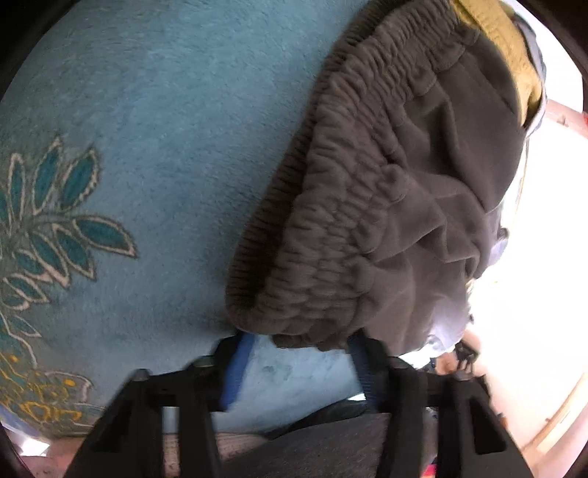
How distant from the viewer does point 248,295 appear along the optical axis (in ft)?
0.317

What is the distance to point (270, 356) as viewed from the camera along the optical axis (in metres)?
0.139

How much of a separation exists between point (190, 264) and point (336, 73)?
0.100m

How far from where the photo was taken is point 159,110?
2.09 inches

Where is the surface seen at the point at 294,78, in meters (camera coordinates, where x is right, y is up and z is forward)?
(0.000, 0.071, 0.070)

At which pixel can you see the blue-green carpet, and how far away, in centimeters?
(147, 147), 5.7 centimeters

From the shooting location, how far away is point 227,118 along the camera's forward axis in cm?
6.7

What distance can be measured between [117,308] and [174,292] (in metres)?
0.029

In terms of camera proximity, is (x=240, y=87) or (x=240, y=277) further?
(x=240, y=277)

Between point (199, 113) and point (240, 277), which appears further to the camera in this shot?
point (240, 277)

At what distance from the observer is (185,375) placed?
0.223ft

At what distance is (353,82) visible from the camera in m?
0.071

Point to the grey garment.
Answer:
(386, 206)

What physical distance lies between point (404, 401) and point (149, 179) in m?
0.113

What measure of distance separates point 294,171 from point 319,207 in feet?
0.068

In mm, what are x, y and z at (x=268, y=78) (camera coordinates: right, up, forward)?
(-10, 66, 66)

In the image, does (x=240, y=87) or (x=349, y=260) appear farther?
(x=349, y=260)

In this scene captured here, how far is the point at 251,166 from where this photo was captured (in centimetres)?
8.0

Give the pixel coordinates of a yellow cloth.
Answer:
(511, 48)

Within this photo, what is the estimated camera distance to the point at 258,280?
3.82 inches
